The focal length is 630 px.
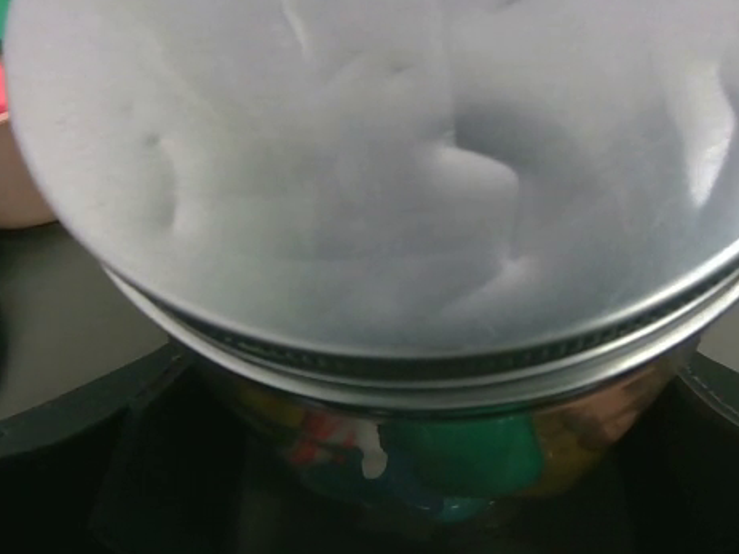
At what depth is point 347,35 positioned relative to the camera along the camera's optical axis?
6.6cm

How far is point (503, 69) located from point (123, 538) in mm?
72

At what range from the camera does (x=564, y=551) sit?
0.12m

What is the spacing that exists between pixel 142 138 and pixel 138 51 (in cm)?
1.1

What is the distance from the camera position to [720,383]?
92 millimetres

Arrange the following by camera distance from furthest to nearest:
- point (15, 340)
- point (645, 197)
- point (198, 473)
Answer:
point (15, 340)
point (198, 473)
point (645, 197)

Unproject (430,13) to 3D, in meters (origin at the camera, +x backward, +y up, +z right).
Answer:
(-0.066, 0.029, 0.007)

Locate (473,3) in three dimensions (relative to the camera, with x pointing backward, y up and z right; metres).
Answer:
(-0.065, 0.030, 0.011)

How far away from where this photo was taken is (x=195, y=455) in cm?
10.4

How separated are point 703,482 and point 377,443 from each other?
45mm

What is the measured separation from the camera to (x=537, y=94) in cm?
6.0

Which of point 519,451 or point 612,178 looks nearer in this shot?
point 612,178

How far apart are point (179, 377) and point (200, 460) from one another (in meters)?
0.01

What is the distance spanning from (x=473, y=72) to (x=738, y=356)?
10.0 centimetres

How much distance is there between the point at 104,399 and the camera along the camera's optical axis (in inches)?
3.73

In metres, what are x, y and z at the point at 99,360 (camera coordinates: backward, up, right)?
(-0.138, -0.017, -0.057)

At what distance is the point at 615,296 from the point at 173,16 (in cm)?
5.5

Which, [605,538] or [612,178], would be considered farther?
[605,538]

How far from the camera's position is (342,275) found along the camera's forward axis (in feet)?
0.19

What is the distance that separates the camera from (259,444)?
0.13m

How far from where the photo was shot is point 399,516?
0.11 m

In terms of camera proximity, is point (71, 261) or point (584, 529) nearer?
point (584, 529)

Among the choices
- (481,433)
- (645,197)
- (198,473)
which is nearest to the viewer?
(645,197)
